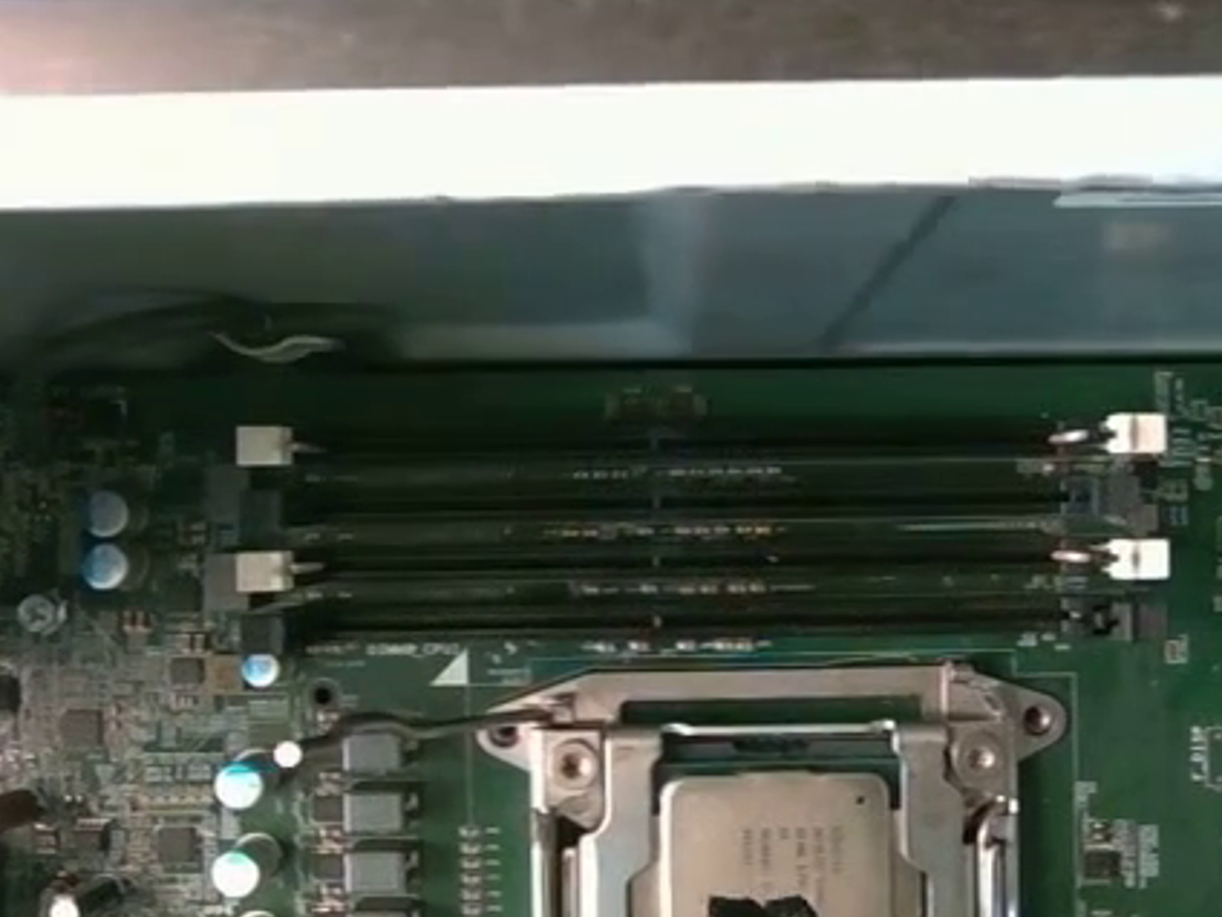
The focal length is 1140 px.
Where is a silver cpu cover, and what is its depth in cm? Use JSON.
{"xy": [670, 805], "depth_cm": 19.3}
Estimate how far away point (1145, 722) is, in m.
0.20
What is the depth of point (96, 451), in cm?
20.1
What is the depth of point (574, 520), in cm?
20.0
